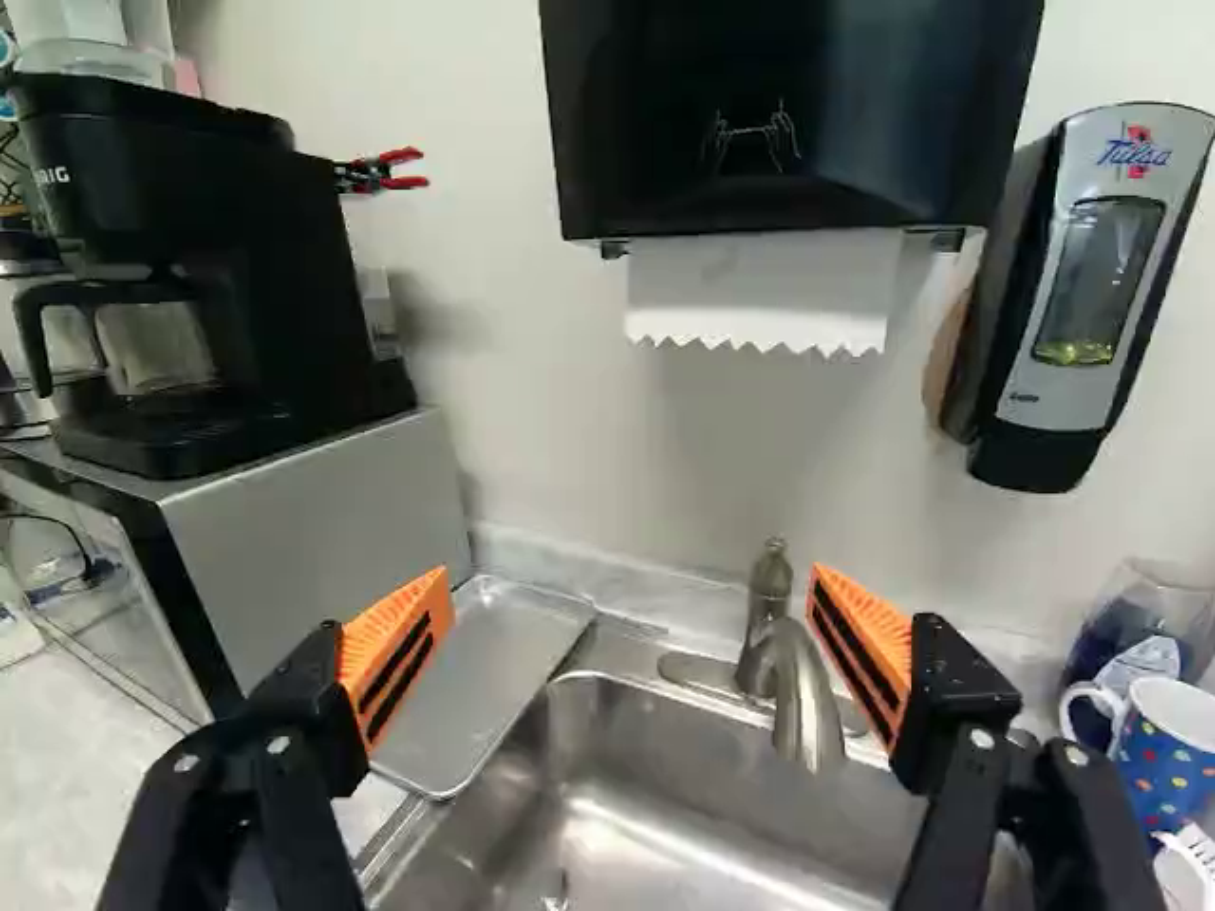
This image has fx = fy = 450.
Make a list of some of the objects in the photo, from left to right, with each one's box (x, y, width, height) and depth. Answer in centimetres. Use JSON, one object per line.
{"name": "silver microwave", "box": [0, 408, 471, 319], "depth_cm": 38.6}
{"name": "black coffee maker", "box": [9, 72, 407, 406], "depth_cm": 40.6}
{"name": "clear glass pitcher", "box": [97, 300, 121, 97], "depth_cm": 49.6}
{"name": "red clamp", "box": [334, 146, 95, 48], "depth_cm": 50.1}
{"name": "stainless steel sink", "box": [361, 621, 564, 290], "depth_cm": 61.4}
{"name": "metal baking tray", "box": [372, 575, 224, 226], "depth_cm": 65.2}
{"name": "black paper towel dispenser", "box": [541, 0, 501, 239], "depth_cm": 28.9}
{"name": "white paper towel", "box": [625, 230, 279, 127], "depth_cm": 31.6}
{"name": "metal faucet", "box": [735, 600, 110, 174], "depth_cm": 37.2}

